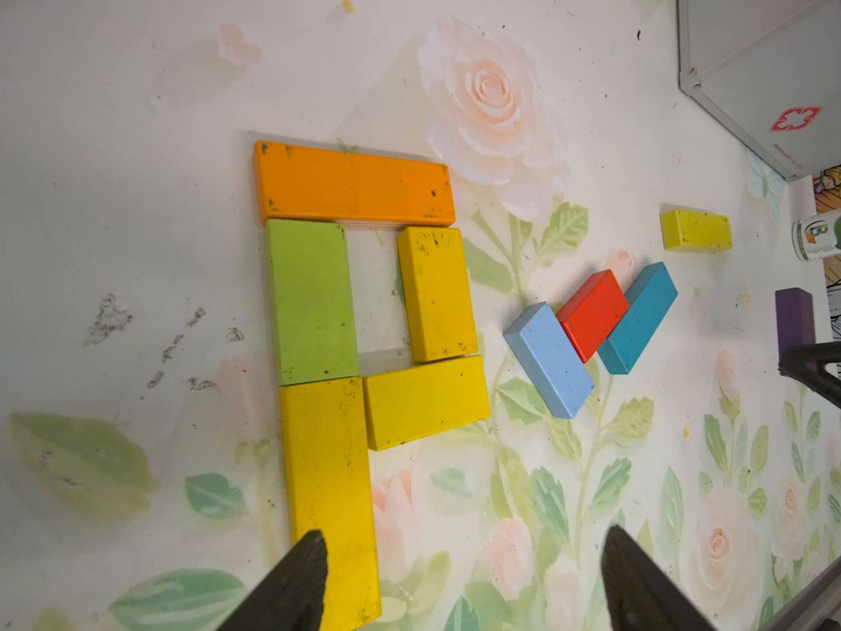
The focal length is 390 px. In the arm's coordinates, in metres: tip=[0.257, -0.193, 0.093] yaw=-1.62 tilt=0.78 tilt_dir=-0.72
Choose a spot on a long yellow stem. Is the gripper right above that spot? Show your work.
Long yellow stem: pixel (330, 495)
Where the gripper would land: (374, 485)
Gap right in the picture ≈ -0.017 m
Gap up in the picture ≈ -0.001 m
Picture right, in the arm's axes = (cos(yaw), sin(yaw)) = (cos(-1.62), sin(-1.62)) = (-0.049, -0.999)
Picture up, in the arm's axes = (-sin(yaw), cos(yaw)) = (0.999, -0.049)
Move = gap right × picture right + gap up × picture up = -0.017 × (-0.049, -0.999) + (-0.001) × (0.999, -0.049) = (0.000, 0.017) m
Target = tip + move = (0.257, -0.193) + (0.000, 0.017) = (0.257, -0.176) m
Distance to move = √(0.000² + 0.017²) = 0.017 m
Lined up (within 0.02 m)? 0.017 < 0.02, so yes
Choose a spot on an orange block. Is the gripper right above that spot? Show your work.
Orange block: pixel (353, 183)
Where the gripper would land: (374, 485)
Gap right in the picture ≈ -0.011 m
Gap up in the picture ≈ 0.120 m
Picture right, in the arm's axes = (cos(yaw), sin(yaw)) = (cos(-1.62), sin(-1.62)) = (-0.049, -0.999)
Picture up, in the arm's axes = (-sin(yaw), cos(yaw)) = (0.999, -0.049)
Move = gap right × picture right + gap up × picture up = -0.011 × (-0.049, -0.999) + 0.120 × (0.999, -0.049) = (0.120, 0.005) m
Target = tip + move = (0.257, -0.193) + (0.120, 0.005) = (0.377, -0.188) m
Distance to move = √(0.120² + 0.005²) = 0.120 m
Lined up (within 0.02 m)? 0.120 ≥ 0.02, so no
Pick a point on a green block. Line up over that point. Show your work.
Green block: pixel (309, 302)
Where the gripper would land: (374, 485)
Gap right in the picture ≈ -0.026 m
Gap up in the picture ≈ 0.069 m
Picture right, in the arm's axes = (cos(yaw), sin(yaw)) = (cos(-1.62), sin(-1.62)) = (-0.049, -0.999)
Picture up, in the arm's axes = (-sin(yaw), cos(yaw)) = (0.999, -0.049)
Move = gap right × picture right + gap up × picture up = -0.026 × (-0.049, -0.999) + 0.069 × (0.999, -0.049) = (0.070, 0.023) m
Target = tip + move = (0.257, -0.193) + (0.070, 0.023) = (0.327, -0.170) m
Distance to move = √(0.070² + 0.023²) = 0.074 m
Lined up before moving (within 0.02 m)? 0.074 ≥ 0.02, so no
